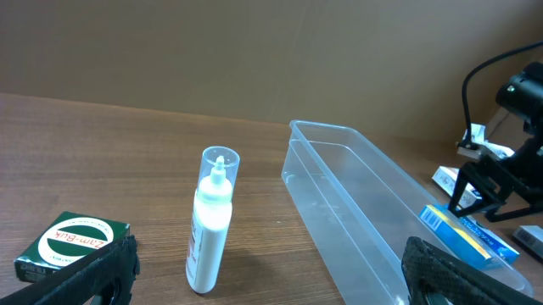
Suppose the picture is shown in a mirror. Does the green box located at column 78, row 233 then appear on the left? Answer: no
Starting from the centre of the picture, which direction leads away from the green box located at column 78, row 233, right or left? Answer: right
